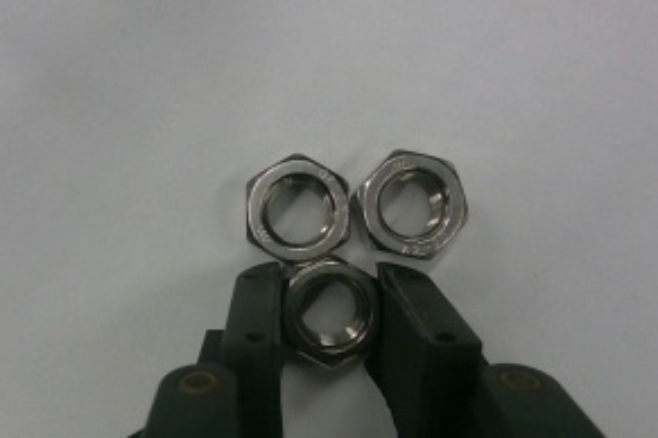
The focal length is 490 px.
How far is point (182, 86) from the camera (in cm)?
10.8
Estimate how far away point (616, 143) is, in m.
0.11
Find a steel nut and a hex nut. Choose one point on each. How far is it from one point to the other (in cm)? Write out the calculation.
Steel nut: pixel (297, 172), depth ≈ 9.7 cm
Hex nut: pixel (338, 348), depth ≈ 9.2 cm
Offset across the image ≈ 3.5 cm
Depth offset = 9.7 - 9.2 = 0.5 cm
Total distance = √(offset across the image² + depth offset²) = √(3.5² + 0.5²) = 3.5 cm
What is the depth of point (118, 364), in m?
0.11
